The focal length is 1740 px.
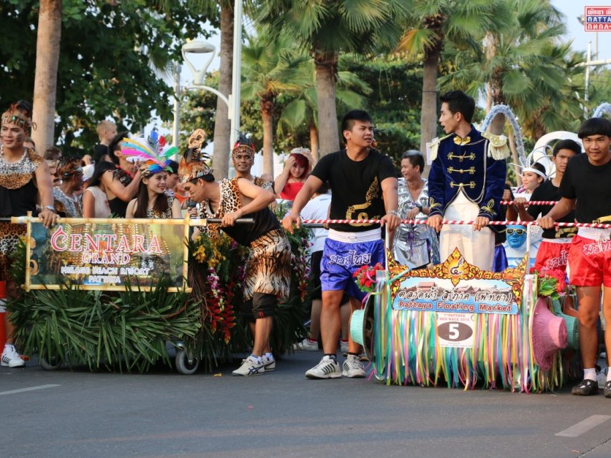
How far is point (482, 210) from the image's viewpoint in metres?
13.0

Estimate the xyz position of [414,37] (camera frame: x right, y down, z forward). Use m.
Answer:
(2.93, -5.17, 47.12)

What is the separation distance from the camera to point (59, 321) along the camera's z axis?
13.9 metres

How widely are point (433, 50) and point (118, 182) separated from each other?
32.4 metres

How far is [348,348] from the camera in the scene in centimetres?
1407

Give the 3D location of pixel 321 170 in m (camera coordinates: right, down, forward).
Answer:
(0.13, -0.47, 14.08)

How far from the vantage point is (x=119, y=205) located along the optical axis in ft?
53.6

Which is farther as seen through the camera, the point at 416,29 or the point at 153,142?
the point at 416,29

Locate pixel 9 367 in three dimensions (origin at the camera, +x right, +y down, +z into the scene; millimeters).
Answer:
(-2534, 1181, 14886)

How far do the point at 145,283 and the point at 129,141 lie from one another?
178cm

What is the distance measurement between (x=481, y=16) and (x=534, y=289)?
3438 centimetres

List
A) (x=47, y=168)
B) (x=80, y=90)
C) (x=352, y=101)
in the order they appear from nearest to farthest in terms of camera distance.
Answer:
(x=47, y=168), (x=80, y=90), (x=352, y=101)

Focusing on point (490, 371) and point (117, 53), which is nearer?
point (490, 371)

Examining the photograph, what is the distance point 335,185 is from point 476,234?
140 centimetres

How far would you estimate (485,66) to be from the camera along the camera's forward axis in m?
59.4

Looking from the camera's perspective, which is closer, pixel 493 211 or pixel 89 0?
pixel 493 211

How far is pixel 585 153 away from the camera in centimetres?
1250

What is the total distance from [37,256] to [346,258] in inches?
102

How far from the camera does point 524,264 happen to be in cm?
1244

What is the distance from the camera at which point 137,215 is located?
48.5 feet

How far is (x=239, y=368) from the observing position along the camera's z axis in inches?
557

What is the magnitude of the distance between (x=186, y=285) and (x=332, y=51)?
75.4ft

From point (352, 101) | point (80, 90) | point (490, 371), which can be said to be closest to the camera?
point (490, 371)
